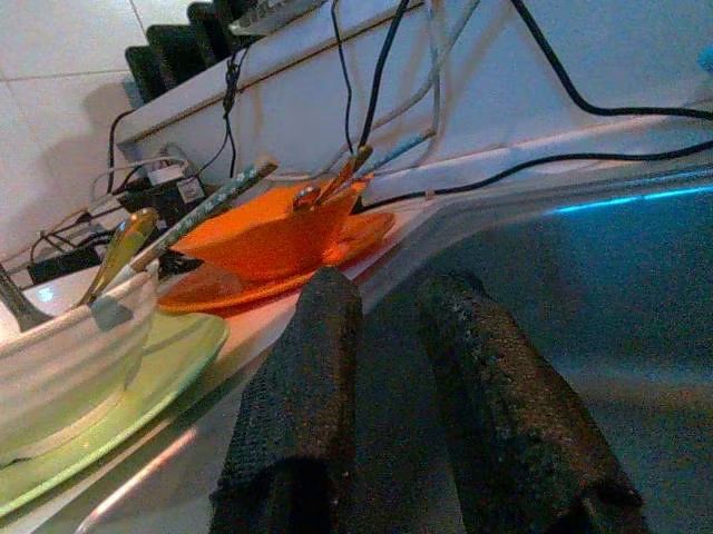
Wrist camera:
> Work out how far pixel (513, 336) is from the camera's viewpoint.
It's about 73 mm away.
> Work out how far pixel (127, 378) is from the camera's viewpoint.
It's about 248 mm away.
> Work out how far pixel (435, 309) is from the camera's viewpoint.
It's about 91 mm away.
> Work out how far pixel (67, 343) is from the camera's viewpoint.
It's about 194 mm away.
